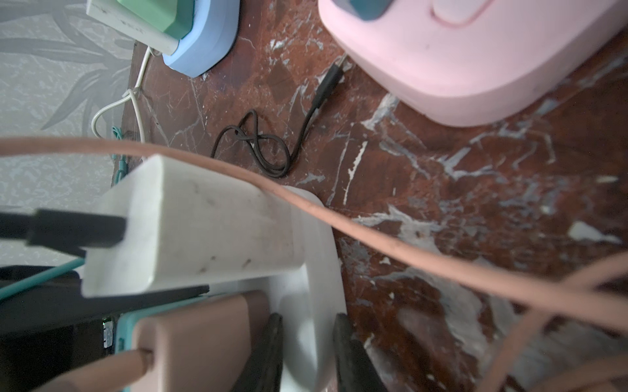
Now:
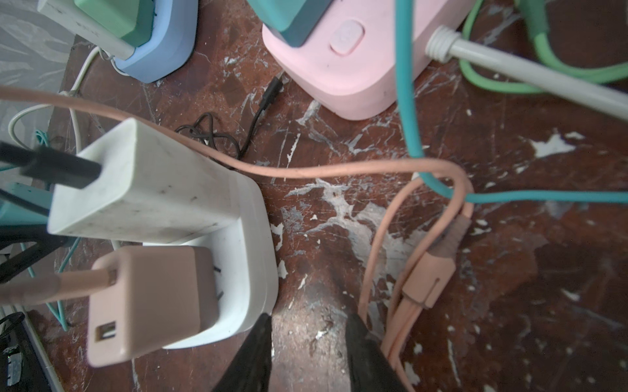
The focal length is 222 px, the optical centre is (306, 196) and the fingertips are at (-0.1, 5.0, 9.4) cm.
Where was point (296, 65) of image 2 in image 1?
[368, 48]
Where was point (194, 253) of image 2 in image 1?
[248, 308]
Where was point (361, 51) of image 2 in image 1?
[493, 19]
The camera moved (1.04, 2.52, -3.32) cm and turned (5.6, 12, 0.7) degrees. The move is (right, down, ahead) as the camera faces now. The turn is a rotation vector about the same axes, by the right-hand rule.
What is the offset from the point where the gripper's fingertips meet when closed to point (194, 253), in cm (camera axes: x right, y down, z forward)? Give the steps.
In image 1: (248, 308)
Lens distortion: small
Corrected for the turn = (248, 308) rotated by (-5.6, -12, -0.7) degrees = (191, 349)
Parallax in y = 349 − 253 = 96 px
Pixels from centre = 349 − 196 = 153 px
Depth = (focal length × move down − pixels from centre × move ahead) / parallax = (222 × 2.52 − 153 × (-3.32)) / 96 = (559.44 − (-507.96)) / 96 = 1067.4 / 96 = 11.1 cm
Right of the camera = (x − centre x) × depth / focal length = (194 − 306) × 11.1 / 222 = -5.6 cm
Down from the camera = (y − centre y) × depth / focal length = (253 − 196) × 11.1 / 222 = 2.8 cm
Offset = (right, down, depth) − fingertips = (-5.6, 2.8, 11.1) − (-0.1, 5.0, 9.4) = (-5.5, -2.2, 1.7) cm
Would closing now pinch that exact spot? no
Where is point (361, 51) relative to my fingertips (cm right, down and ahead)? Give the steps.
In image 1: (493, 19)
Lens distortion: small
Corrected for the turn = (493, 19) rotated by (-5.6, -12, -0.7) degrees = (415, 70)
Parallax in x = 415 − 361 = 54 px
Pixels from centre = 415 − 306 = 109 px
Depth = (focal length × move right − pixels from centre × move ahead) / parallax = (222 × 1.04 − 109 × (-3.32)) / 54 = (230.88 − (-361.88)) / 54 = 592.76 / 54 = 11.0 cm
Right of the camera ≈ 2.7 cm
Down from the camera ≈ -6.8 cm
Offset = (right, down, depth) − fingertips = (2.7, -6.8, 11.0) − (-0.1, 5.0, 9.4) = (2.8, -11.8, 1.6) cm
Would closing now pinch that exact spot? no
